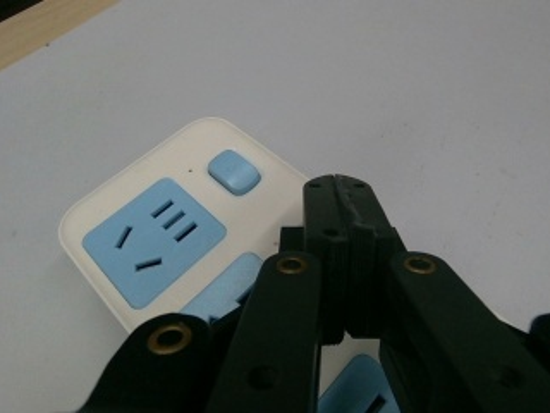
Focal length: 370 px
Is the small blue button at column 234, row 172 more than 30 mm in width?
No
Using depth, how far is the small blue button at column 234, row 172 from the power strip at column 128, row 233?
38 mm
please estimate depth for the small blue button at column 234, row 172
124 mm
